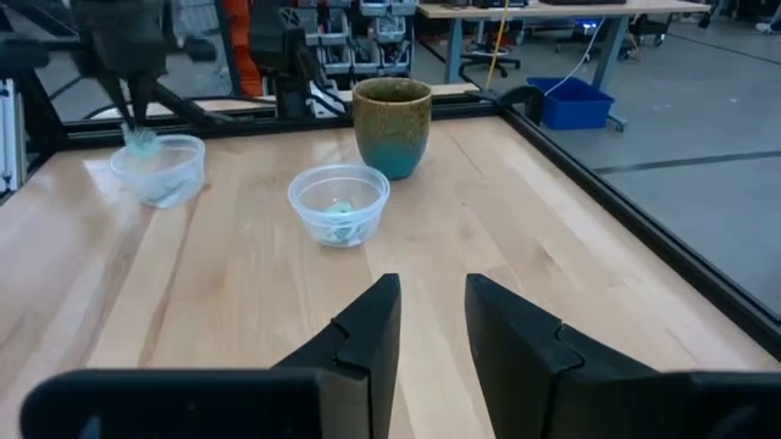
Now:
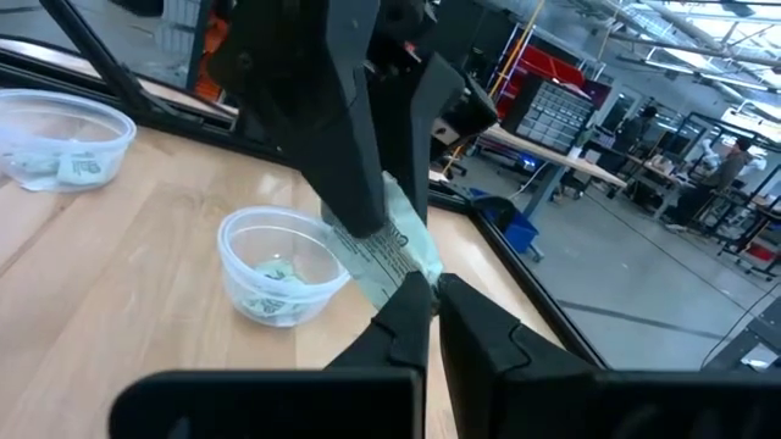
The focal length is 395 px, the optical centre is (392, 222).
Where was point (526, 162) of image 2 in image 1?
[586, 26]
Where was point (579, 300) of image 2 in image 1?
[678, 156]
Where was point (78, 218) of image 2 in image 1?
[202, 217]
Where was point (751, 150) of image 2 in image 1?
out of view
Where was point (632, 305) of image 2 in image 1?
[749, 141]
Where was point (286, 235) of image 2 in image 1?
[340, 183]
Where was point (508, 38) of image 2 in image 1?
out of view
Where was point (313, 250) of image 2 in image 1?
[360, 187]
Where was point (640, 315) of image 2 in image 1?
[761, 149]
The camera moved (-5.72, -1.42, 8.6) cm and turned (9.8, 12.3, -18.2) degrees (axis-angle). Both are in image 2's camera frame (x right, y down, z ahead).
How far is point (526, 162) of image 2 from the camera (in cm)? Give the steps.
In image 1: (586, 26)
Lens distortion: small
With the camera's turn undone = (586, 26) rotated by (-9.8, -12.3, 18.2) degrees = (517, 163)
Disparity in x = 517 - 526 = -9 px, too small to triangulate
Depth by eye ~ 444.7 cm
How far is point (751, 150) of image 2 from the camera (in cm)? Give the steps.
In image 1: out of view, so can't triangulate
Depth by eye ~ 454.6 cm
